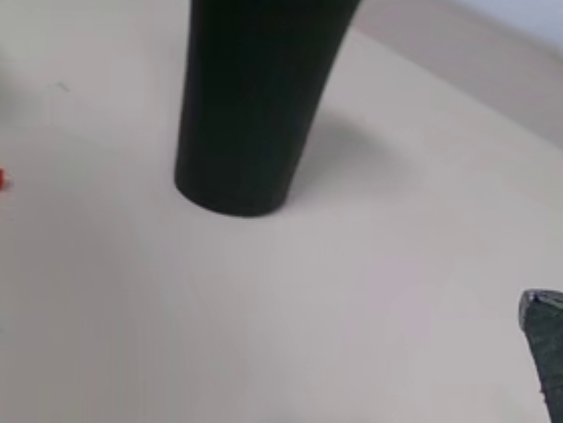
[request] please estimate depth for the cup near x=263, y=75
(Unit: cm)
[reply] Measured from the camera, the cup near x=263, y=75 is 34.9 cm away.
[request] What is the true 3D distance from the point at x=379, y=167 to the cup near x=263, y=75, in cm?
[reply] In the real scene, the point at x=379, y=167 and the cup near x=263, y=75 are separated by 14.5 cm, point to point.
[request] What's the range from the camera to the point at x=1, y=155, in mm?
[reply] The point at x=1, y=155 sits 387 mm from the camera.
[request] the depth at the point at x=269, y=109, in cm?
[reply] The range from the camera to the point at x=269, y=109 is 36.1 cm.
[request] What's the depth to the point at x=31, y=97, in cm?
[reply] The camera sees the point at x=31, y=97 at a depth of 44.8 cm.
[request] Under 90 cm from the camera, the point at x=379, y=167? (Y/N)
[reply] Y
